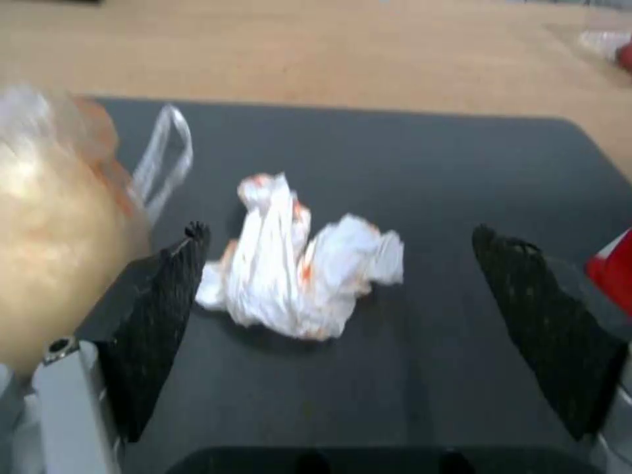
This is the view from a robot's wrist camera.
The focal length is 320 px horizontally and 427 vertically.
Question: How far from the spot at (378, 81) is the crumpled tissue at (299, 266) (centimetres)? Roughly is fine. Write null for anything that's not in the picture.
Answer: 22

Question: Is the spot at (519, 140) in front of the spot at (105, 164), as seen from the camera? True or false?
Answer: False

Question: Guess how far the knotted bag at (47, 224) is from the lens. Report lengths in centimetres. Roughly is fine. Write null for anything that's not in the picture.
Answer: 11

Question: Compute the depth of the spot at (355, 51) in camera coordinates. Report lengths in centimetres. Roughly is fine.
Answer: 34

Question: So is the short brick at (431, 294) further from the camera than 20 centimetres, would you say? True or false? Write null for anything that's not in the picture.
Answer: null

